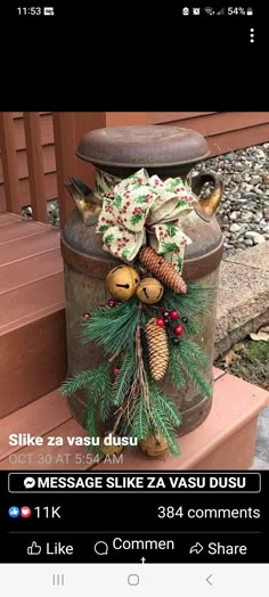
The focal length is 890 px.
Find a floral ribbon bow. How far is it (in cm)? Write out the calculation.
Location: (143, 214)
Edge pixels: (95, 194), (190, 240)
Size in the image = √((190 − 95)² + (240 − 194)²) = 106 px
True size ≈ 20.1 cm
Depth = focal length × true size ÷ size in the image = 890 × 20.1 ÷ 106 = 168.8 cm
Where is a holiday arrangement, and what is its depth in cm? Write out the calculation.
Location: (144, 315)
Edge pixels: (141, 449), (148, 176)
Size in the image = √((148 − 141)² + (449 − 176)²) = 273 px
True size ≈ 52.4 cm
Depth = focal length × true size ÷ size in the image = 890 × 52.4 ÷ 273 = 170.8 cm
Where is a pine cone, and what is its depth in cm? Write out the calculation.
Location: (156, 349)
Edge pixels: (153, 317), (159, 381)
Size in the image = √((159 − 153)² + (381 − 317)²) = 64 px
True size ≈ 12.1 cm
Depth = focal length × true size ÷ size in the image = 890 × 12.1 ÷ 64 = 168.3 cm
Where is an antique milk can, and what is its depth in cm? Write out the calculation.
Location: (98, 262)
Edge pixels: (144, 128), (180, 433)
Size in the image = √((180 − 144)² + (433 − 128)²) = 307 px
True size ≈ 62.8 cm
Depth = focal length × true size ÷ size in the image = 890 × 62.8 ÷ 307 = 182.1 cm
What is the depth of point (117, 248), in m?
1.700
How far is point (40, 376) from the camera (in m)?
2.117
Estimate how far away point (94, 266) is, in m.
1.797
